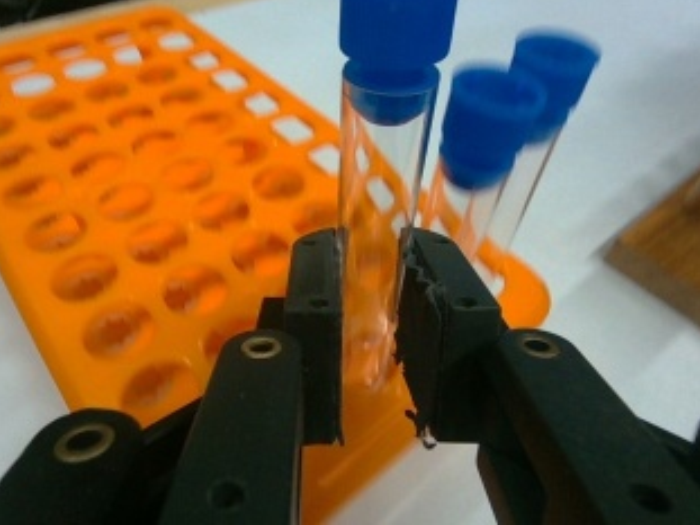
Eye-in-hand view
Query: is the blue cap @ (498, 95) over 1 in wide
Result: Nope.
